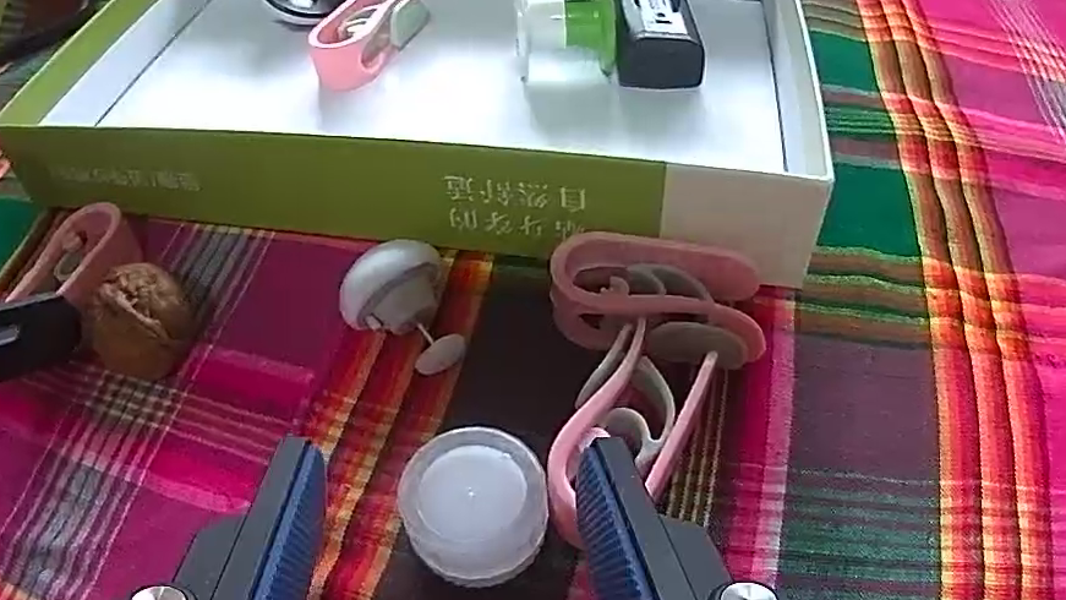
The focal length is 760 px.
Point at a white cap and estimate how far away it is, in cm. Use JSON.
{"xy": [474, 510], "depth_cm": 13.2}
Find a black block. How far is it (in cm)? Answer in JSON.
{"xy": [652, 18], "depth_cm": 21.9}
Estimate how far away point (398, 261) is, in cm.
16.4
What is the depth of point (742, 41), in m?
0.241
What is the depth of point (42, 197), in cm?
22.7
